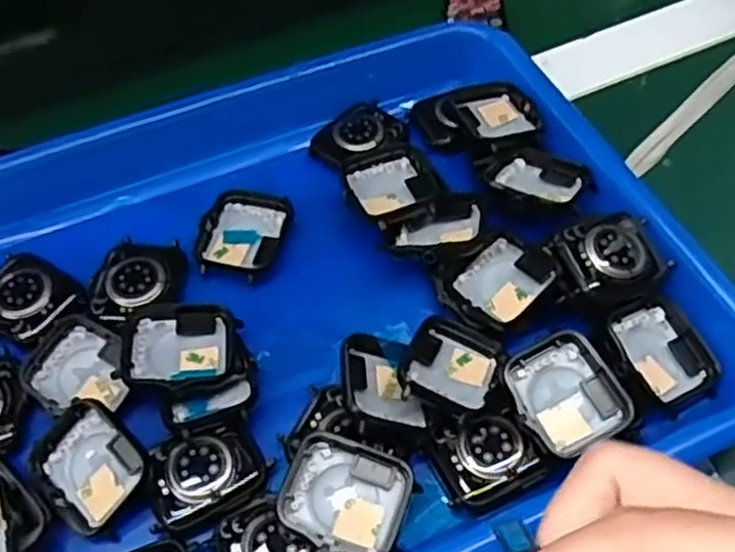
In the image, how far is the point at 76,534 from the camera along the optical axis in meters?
0.27

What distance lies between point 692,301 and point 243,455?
187 millimetres

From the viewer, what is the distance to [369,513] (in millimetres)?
271

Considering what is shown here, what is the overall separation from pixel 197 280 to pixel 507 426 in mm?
144

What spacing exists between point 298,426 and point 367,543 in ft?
0.17

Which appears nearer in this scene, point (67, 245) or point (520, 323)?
point (520, 323)

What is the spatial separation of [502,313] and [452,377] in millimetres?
33

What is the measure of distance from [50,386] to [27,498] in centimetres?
4.7

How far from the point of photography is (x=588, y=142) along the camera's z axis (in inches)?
14.03

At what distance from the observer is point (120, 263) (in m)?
0.34

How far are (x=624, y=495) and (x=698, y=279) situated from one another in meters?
0.15

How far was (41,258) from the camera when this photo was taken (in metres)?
0.34

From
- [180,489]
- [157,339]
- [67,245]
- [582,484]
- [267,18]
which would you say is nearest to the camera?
[582,484]

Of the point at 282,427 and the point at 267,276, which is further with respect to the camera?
the point at 267,276

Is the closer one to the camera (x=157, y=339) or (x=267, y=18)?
(x=157, y=339)

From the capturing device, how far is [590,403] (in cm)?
29.0

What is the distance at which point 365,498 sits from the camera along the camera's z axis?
27.4cm

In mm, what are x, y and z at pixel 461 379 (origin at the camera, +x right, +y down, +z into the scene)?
(37, 40, 303)

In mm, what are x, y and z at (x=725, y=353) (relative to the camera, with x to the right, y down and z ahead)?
(139, 30, 302)

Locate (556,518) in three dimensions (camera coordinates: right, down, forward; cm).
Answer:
(4.8, 6.1, 19.6)

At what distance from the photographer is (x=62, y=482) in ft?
0.94

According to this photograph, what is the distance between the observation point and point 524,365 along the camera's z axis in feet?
0.96

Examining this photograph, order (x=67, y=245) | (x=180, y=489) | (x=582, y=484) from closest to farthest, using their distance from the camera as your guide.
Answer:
(x=582, y=484)
(x=180, y=489)
(x=67, y=245)
